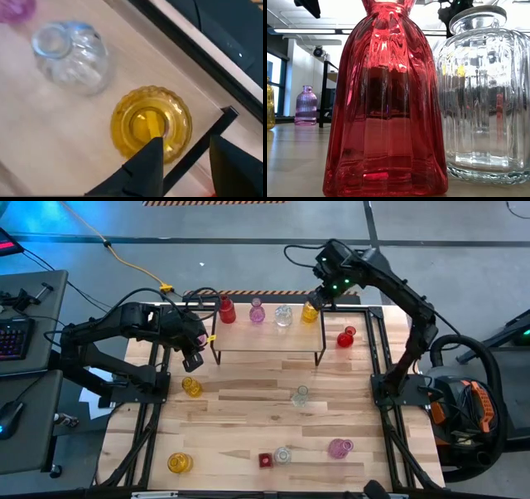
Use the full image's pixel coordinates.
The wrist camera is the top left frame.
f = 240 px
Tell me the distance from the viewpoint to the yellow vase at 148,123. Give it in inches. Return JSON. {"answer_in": 6.6}
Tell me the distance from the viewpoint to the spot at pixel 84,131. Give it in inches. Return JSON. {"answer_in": 10.1}
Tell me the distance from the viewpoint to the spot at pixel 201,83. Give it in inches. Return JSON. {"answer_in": 15.4}
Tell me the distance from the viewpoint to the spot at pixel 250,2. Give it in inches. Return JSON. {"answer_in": 47.5}
